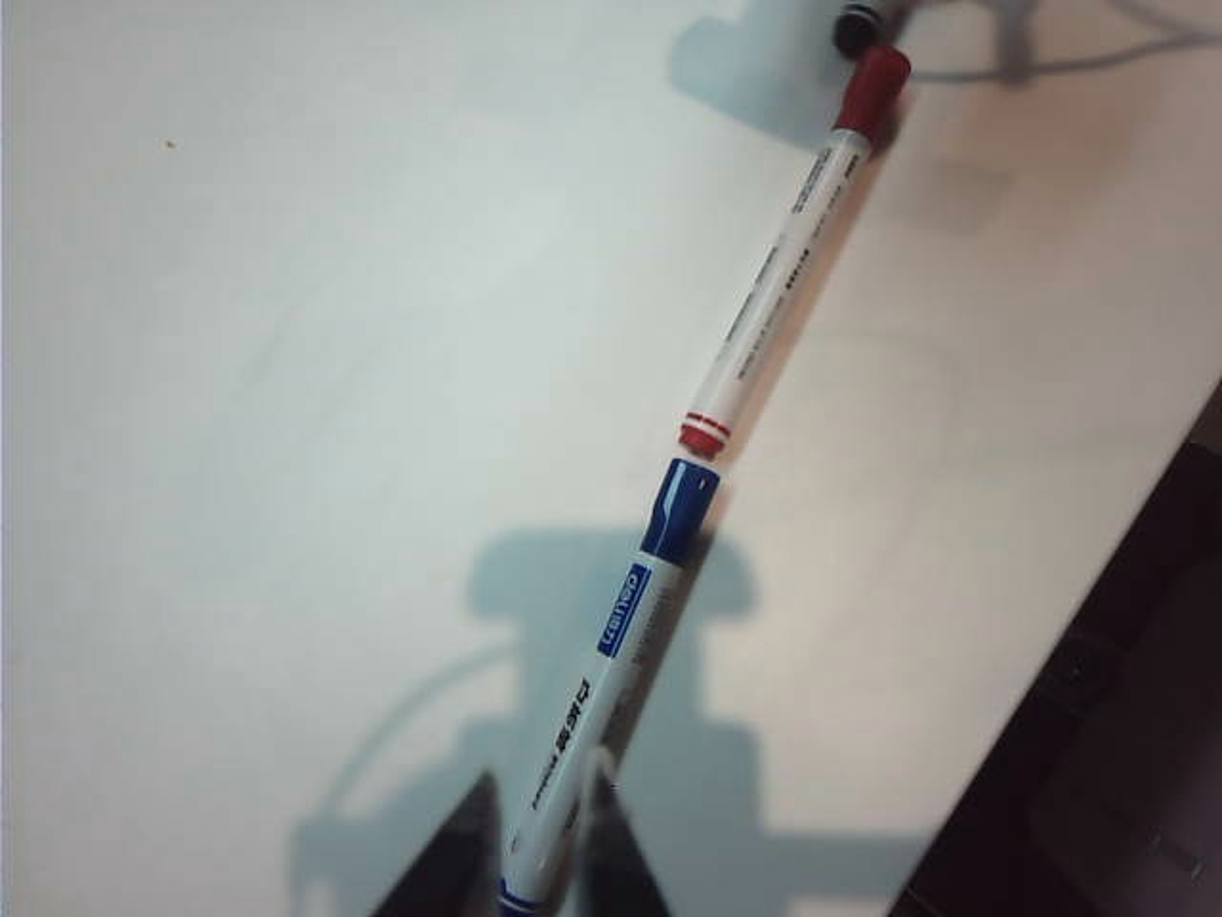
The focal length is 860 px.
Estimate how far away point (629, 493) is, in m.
0.279
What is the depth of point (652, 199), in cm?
29.6
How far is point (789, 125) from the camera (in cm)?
29.4
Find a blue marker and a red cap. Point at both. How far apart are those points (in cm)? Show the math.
Blue marker: pixel (600, 692), depth ≈ 25.5 cm
Red cap: pixel (881, 75), depth ≈ 27.8 cm
Gap across the image ≈ 21.1 cm
Depth gap = 27.8 - 25.5 = 2.3 cm
Distance = √(gap across the image² + depth gap²) = √(21.1² + 2.3²) = 21.2 cm
